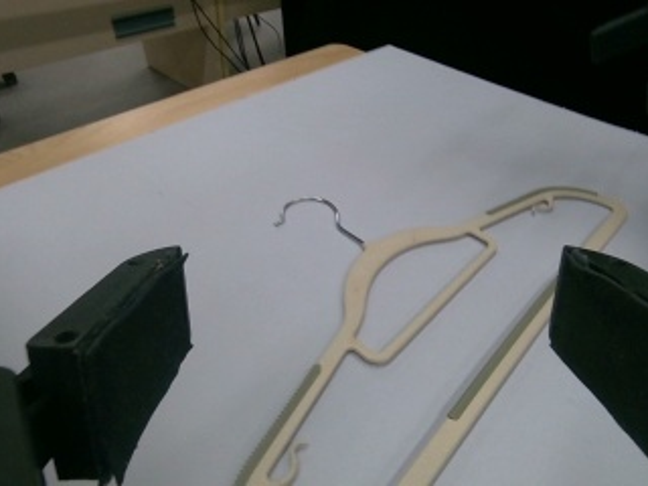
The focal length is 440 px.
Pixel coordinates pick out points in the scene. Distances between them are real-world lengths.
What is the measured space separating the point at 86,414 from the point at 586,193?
0.44m

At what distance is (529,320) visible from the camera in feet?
0.95

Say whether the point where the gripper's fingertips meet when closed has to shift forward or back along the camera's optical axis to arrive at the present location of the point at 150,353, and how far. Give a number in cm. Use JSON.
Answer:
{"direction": "back", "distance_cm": 3.5}

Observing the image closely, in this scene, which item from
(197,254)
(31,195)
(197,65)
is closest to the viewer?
(197,254)

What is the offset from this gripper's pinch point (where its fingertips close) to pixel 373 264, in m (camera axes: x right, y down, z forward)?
(0.026, 0.008, 0.207)

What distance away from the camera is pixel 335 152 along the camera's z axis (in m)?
0.43

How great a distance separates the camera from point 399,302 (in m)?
0.30

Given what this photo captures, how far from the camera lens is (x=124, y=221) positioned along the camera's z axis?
1.131 ft

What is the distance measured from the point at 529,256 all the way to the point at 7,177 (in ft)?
1.54

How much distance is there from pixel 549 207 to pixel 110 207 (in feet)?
1.22

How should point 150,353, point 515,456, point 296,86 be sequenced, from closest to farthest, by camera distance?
point 150,353 < point 515,456 < point 296,86

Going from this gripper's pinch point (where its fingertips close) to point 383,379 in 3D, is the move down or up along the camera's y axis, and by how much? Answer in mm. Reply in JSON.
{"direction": "down", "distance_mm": 72}

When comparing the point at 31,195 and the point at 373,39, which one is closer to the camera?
the point at 31,195

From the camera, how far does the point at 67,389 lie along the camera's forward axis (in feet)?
0.20

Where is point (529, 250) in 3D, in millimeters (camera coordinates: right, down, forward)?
(161, 5, 343)

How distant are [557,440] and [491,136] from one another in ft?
1.08

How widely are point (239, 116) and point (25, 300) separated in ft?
0.92

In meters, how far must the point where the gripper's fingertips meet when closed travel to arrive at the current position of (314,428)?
0.15

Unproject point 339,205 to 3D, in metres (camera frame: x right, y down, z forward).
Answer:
(0.013, -0.032, 0.373)

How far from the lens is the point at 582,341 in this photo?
0.276 ft

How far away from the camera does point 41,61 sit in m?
1.25

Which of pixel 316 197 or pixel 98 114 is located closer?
pixel 316 197

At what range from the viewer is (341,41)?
4.480ft

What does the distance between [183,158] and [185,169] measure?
0.054 feet

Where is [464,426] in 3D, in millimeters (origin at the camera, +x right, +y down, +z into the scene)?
(76, 99, 237)

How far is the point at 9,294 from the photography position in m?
0.29
